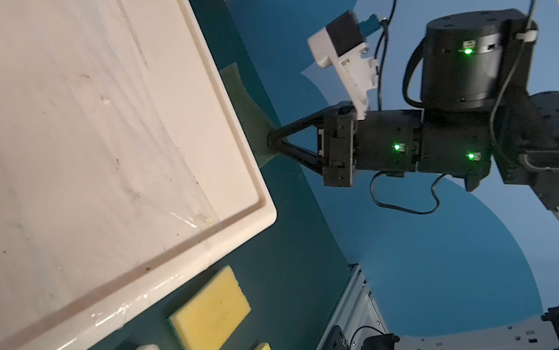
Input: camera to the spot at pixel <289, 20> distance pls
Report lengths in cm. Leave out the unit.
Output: 71.5
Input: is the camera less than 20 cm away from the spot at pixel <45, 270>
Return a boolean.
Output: True
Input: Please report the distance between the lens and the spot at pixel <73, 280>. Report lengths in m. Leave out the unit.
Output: 0.113
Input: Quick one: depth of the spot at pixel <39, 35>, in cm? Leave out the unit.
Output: 13.3
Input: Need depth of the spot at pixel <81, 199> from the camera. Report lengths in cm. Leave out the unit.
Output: 12.5
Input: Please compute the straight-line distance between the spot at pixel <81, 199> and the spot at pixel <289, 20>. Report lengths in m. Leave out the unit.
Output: 0.679
